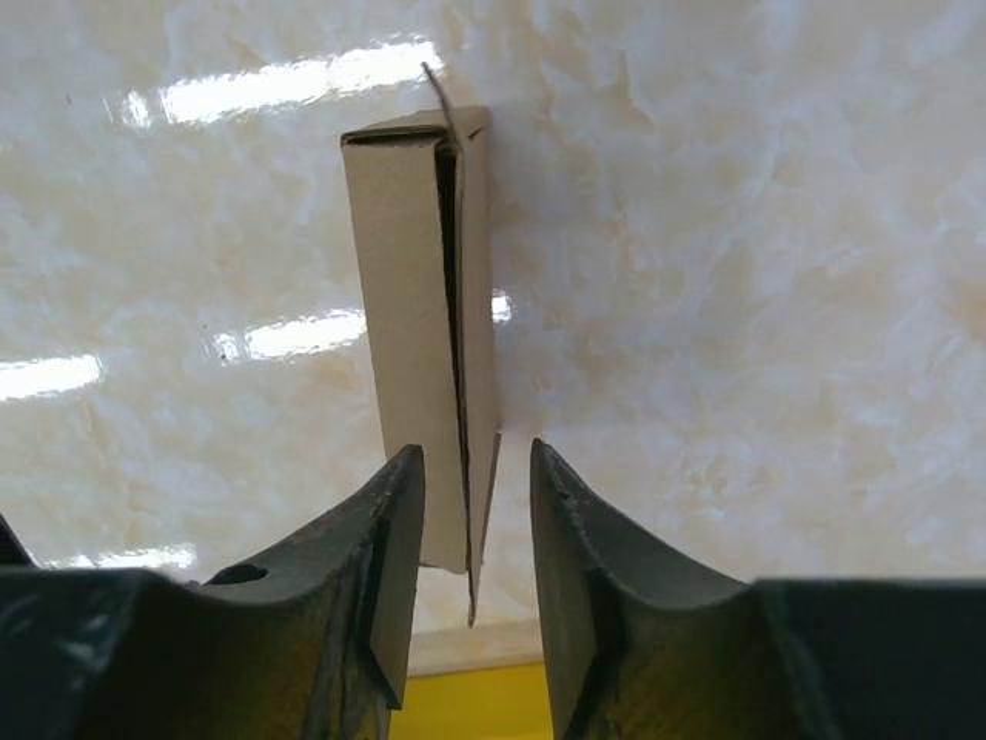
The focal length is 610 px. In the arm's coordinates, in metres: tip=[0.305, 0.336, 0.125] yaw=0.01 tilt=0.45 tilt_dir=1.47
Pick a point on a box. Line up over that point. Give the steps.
Box: pixel (416, 168)
Going straight down, the gripper lands at: (476, 437)
Offset right in the picture ≈ -0.013 m
Offset up in the picture ≈ 0.066 m
Picture right, in the arm's axes = (cos(yaw), sin(yaw)) = (cos(0.01), sin(0.01)) = (1.000, 0.010)
Picture up, in the arm's axes = (-sin(yaw), cos(yaw)) = (-0.010, 1.000)
Move = offset right × picture right + offset up × picture up = -0.013 × (1.000, 0.010) + 0.066 × (-0.010, 1.000) = (-0.014, 0.066) m
Goal = tip + move = (0.305, 0.336) + (-0.014, 0.066) = (0.291, 0.402) m
Length of the move = √((-0.014)² + 0.066²) = 0.067 m
Lined up before moving (within 0.02 m)? 0.067 ≥ 0.02, so no
